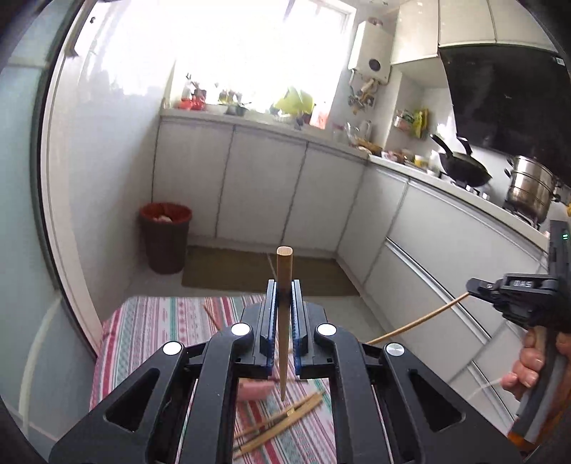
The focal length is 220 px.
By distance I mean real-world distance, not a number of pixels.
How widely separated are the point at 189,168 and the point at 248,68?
3.341 feet

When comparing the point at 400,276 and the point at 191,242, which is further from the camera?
the point at 191,242

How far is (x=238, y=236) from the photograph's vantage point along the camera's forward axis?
128.4 centimetres

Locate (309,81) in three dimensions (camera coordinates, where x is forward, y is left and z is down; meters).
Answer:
(1.480, -0.192, -1.241)

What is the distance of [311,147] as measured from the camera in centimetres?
113.0

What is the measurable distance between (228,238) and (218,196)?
10.40 inches

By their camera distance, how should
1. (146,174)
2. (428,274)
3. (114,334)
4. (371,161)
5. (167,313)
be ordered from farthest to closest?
(371,161), (146,174), (428,274), (167,313), (114,334)

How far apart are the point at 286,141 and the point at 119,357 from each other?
113.6 cm

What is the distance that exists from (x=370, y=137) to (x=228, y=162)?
120.9cm

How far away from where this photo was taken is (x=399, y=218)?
95.9 centimetres

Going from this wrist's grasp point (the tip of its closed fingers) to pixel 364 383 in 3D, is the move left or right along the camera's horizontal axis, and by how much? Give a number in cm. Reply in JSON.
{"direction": "right", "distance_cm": 2.4}

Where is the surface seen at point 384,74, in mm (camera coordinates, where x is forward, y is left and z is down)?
(1317, -810, -1305)

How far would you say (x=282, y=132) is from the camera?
3.458 feet

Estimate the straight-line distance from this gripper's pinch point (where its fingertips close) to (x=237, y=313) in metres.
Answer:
0.485

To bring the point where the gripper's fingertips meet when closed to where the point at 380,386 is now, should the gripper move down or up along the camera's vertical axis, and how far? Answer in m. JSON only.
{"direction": "down", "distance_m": 0.020}

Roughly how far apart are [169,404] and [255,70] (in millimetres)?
1881

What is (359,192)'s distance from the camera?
1.304 metres

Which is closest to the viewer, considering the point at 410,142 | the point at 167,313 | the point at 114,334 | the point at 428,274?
the point at 114,334

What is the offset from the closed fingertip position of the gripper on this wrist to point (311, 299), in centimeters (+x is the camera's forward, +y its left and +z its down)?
(98.1, -13.4, 31.2)

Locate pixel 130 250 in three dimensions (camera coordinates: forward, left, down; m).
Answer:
(0.806, 0.698, 0.078)

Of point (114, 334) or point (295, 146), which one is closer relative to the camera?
point (114, 334)

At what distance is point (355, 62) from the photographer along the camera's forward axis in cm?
126.3

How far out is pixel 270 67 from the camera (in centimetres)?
138.3

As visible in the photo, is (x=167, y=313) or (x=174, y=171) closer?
(x=167, y=313)

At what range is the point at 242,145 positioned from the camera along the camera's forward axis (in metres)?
1.044

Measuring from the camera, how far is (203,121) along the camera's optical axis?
3.084 feet

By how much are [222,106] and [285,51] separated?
2.727 feet
